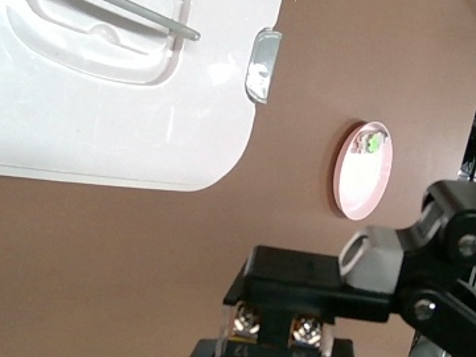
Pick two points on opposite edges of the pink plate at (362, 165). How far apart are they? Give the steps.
True size ≈ 17.7 cm
Edges: (351, 219), (373, 122)
Size in pixels = √((373 − 351)² + (219 − 122)²) = 99 px
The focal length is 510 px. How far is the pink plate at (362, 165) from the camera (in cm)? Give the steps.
Distance from the camera = focal length × true size ÷ size in pixels = 510 × 17.7 ÷ 99 = 91.2 cm
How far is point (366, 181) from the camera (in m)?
0.942
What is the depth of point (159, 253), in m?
0.604
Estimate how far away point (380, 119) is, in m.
0.955
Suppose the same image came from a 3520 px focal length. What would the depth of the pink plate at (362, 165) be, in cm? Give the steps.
Distance from the camera = focal length × true size ÷ size in pixels = 3520 × 17.7 ÷ 99 = 629.3 cm
